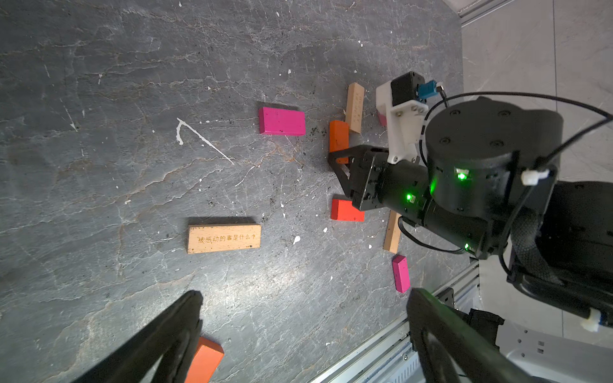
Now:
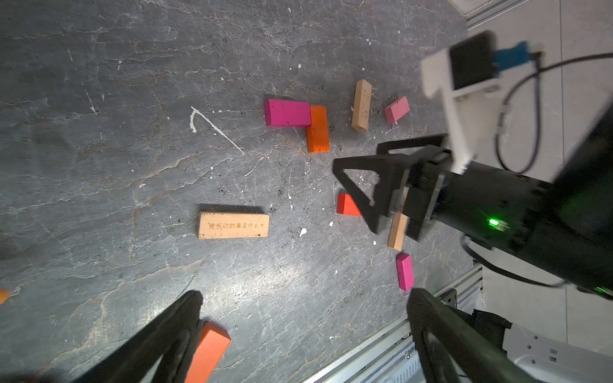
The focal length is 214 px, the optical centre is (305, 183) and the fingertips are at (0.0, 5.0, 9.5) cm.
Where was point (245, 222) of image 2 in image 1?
[236, 234]
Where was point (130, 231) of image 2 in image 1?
[116, 249]
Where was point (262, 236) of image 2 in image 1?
[254, 246]
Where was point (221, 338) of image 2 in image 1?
[213, 352]
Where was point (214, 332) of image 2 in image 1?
[206, 346]
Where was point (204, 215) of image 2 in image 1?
[193, 230]
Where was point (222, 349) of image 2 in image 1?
[215, 363]
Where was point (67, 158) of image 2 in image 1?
[47, 178]
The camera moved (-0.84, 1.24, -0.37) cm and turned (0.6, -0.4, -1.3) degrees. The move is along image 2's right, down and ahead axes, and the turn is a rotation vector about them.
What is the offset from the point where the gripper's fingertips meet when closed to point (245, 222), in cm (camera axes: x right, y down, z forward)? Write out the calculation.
In image 1: (236, 234)
Lens distortion: small, but non-square pixels can throw off triangulation
Estimated depth ≈ 24.0 cm
Right of the camera ≈ -6.7 cm
Down from the camera ≈ 4.1 cm
From the fingertips = (right, down, depth) - fingertips = (-6.7, 4.1, 24.0) - (0.0, 5.0, 9.5) = (-6.7, -0.9, 14.5) cm
Between the fingers? no
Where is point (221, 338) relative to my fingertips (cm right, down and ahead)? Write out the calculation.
In image 1: (213, 352)
Lens distortion: small
Corrected for the turn = (213, 352) rotated by (-0.6, 0.4, 1.3) degrees = (210, 353)
Parallax in y = 353 - 338 = 15 px
Pixels from centre = 353 - 183 = 170 px
Depth = (focal length × move down - pixels from centre × move ahead) / parallax = (214 × 1.24 - 170 × (-0.37)) / 15 = (265.36 - (-62.9)) / 15 = 328.26 / 15 = 21.9 cm
Right of the camera ≈ -8.7 cm
Down from the camera ≈ 14.9 cm
From the fingertips = (right, down, depth) - fingertips = (-8.7, 14.9, 21.9) - (0.0, 5.0, 9.5) = (-8.7, 9.9, 12.4) cm
Between the fingers? no
